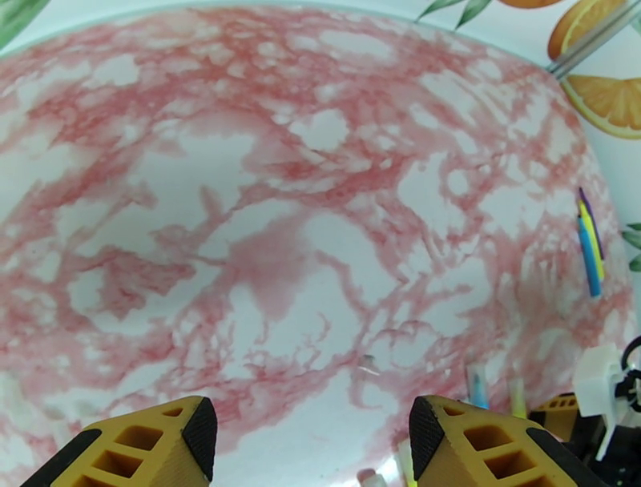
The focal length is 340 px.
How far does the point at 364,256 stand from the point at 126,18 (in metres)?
0.321

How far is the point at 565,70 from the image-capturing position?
495 mm

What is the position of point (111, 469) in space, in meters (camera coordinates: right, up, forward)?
(-0.047, -0.051, 0.053)

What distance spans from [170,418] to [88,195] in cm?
18.5

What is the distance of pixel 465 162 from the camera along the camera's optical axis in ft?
0.995

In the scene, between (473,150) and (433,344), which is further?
(473,150)

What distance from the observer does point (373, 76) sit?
295 mm

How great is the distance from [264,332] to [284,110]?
169mm

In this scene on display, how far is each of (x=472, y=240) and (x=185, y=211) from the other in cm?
23.7

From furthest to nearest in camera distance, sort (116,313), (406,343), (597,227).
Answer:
(597,227) > (406,343) > (116,313)

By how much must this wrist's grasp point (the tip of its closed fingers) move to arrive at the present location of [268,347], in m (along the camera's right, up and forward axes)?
(-0.031, -0.013, 0.116)

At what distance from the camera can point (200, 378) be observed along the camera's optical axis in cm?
18.8

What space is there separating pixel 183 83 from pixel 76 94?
0.319ft

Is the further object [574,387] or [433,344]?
[574,387]

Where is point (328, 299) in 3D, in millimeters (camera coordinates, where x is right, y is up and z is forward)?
(10, -34, 226)

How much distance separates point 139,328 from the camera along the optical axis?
0.184m

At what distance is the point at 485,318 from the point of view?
0.265 m

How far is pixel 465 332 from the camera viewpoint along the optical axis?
254 millimetres

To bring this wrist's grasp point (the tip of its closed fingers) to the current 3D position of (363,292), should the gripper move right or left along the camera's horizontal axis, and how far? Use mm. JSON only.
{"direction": "right", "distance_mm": 33}

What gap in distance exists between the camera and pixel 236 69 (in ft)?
0.822

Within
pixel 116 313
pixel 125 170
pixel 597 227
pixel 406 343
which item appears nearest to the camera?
pixel 116 313

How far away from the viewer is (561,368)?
0.287 meters

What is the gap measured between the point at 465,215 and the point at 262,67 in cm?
22.2

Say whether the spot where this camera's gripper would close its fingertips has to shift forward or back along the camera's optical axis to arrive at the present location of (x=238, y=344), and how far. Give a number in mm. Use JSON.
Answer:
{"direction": "forward", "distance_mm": 111}

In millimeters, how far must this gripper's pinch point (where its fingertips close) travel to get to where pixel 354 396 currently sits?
136

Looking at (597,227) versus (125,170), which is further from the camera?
(597,227)

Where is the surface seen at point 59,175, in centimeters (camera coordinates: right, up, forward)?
(-18.3, 5.2, 18.6)
